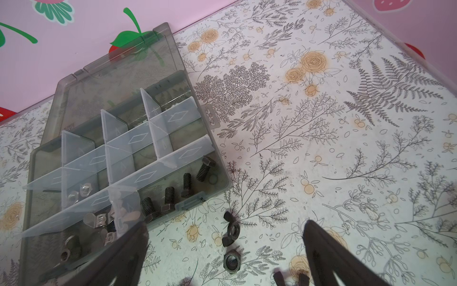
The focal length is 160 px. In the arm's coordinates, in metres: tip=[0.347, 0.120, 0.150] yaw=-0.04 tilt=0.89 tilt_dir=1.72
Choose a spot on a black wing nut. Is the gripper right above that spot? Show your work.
Black wing nut: pixel (230, 229)
Where the gripper would land: (246, 220)
Offset right in the picture ≈ -0.019 m
Offset up in the picture ≈ -0.009 m
Picture right, in the arm's axes = (cos(yaw), sin(yaw)) = (cos(-0.04), sin(-0.04)) = (0.999, -0.040)
Picture up, in the arm's axes = (-sin(yaw), cos(yaw)) = (0.040, 0.999)
Move = offset right × picture right + offset up × picture up = -0.019 × (0.999, -0.040) + (-0.009) × (0.040, 0.999) = (-0.019, -0.008) m
Target = tip + move = (0.347, 0.120) + (-0.019, -0.008) = (0.328, 0.112) m
Length of the move = √((-0.019)² + (-0.008)²) = 0.021 m
Lined up (within 0.02 m)? 0.021 ≥ 0.02, so no
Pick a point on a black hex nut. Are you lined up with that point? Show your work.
Black hex nut: pixel (232, 260)
Where the gripper would land: (246, 220)
Offset right in the picture ≈ -0.019 m
Offset up in the picture ≈ -0.042 m
Picture right, in the arm's axes = (cos(yaw), sin(yaw)) = (cos(-0.04), sin(-0.04)) = (0.999, -0.040)
Picture up, in the arm's axes = (-sin(yaw), cos(yaw)) = (0.040, 0.999)
Move = offset right × picture right + offset up × picture up = -0.019 × (0.999, -0.040) + (-0.042) × (0.040, 0.999) = (-0.021, -0.041) m
Target = tip + move = (0.347, 0.120) + (-0.021, -0.041) = (0.326, 0.079) m
Length of the move = √((-0.021)² + (-0.041)²) = 0.046 m
Lined up (within 0.02 m)? 0.046 ≥ 0.02, so no
